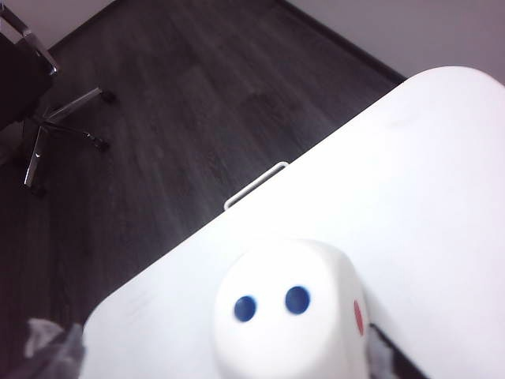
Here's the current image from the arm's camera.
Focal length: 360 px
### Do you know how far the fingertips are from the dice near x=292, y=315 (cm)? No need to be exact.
11

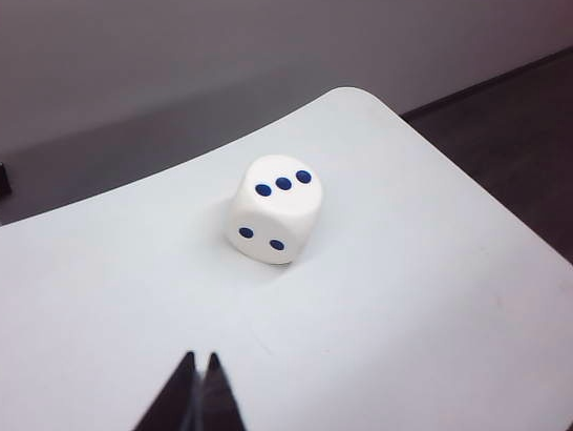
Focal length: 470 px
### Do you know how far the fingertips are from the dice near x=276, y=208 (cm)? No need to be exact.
35

